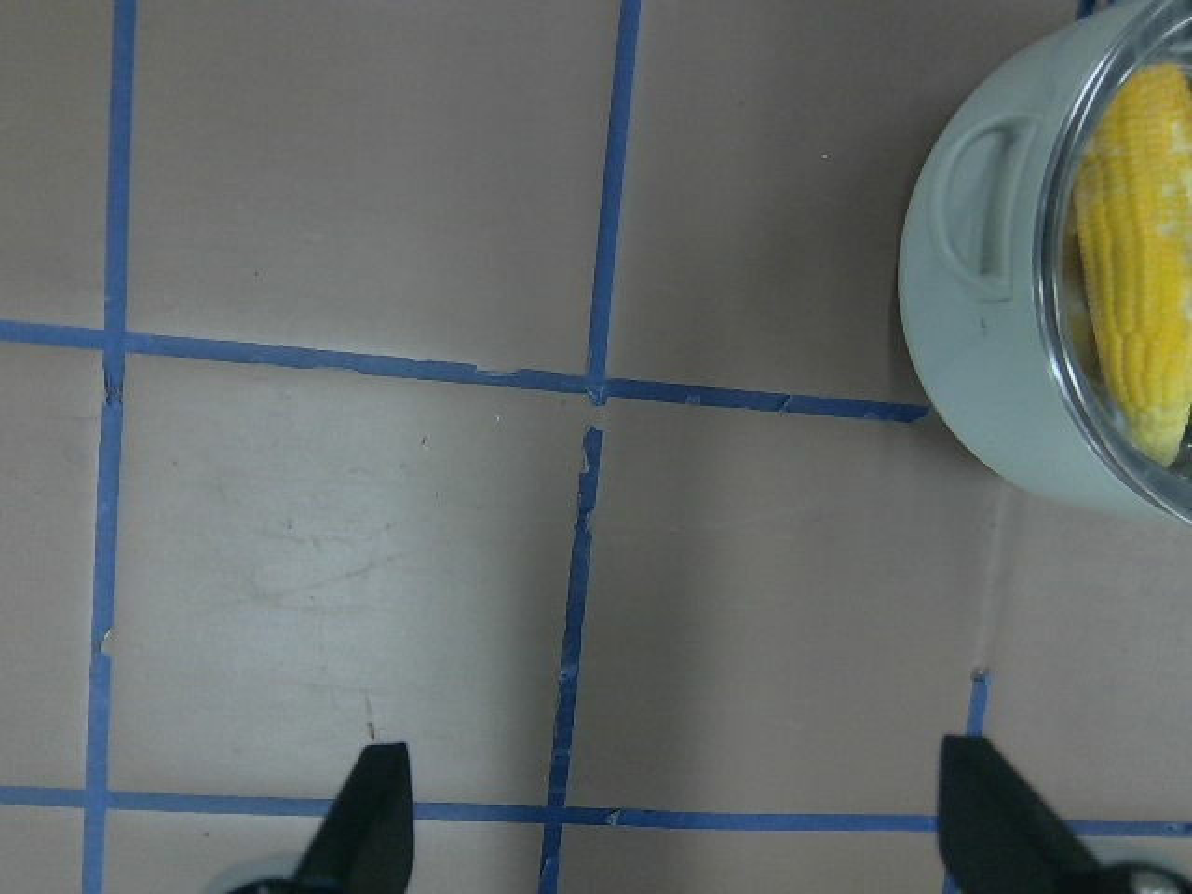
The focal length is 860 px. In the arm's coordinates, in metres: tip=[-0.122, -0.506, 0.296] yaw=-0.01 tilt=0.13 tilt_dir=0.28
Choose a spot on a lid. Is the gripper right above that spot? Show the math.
Lid: at (1157, 38)
Where the gripper would land: (557, 517)
Error right in the image ~ 0.228 m
Error up in the image ~ 0.199 m
Image right, in the arm's axes = (cos(yaw), sin(yaw)) = (cos(-0.01), sin(-0.01)) = (1.000, -0.010)
Image up, in the arm's axes = (-sin(yaw), cos(yaw)) = (0.010, 1.000)
Move = error right * image right + error up * image up = 0.228 * (1.000, -0.010) + 0.199 * (0.010, 1.000) = (0.230, 0.197) m
New position = tip + move = (-0.122, -0.506) + (0.230, 0.197) = (0.108, -0.309) m
Length of the move = sqrt(0.230**2 + 0.197**2) = 0.303 m
Lined up (within 0.02 m)? 0.303 >= 0.02, so no
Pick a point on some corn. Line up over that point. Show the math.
Corn: at (1131, 196)
Where the gripper would land: (557, 517)
Error right in the image ~ 0.251 m
Error up in the image ~ 0.148 m
Image right, in the arm's axes = (cos(yaw), sin(yaw)) = (cos(-0.01), sin(-0.01)) = (1.000, -0.010)
Image up, in the arm's axes = (-sin(yaw), cos(yaw)) = (0.010, 1.000)
Move = error right * image right + error up * image up = 0.251 * (1.000, -0.010) + 0.148 * (0.010, 1.000) = (0.252, 0.145) m
New position = tip + move = (-0.122, -0.506) + (0.252, 0.145) = (0.130, -0.361) m
Length of the move = sqrt(0.252**2 + 0.145**2) = 0.291 m
Lined up to begin with (within 0.02 m)? 0.291 >= 0.02, so no
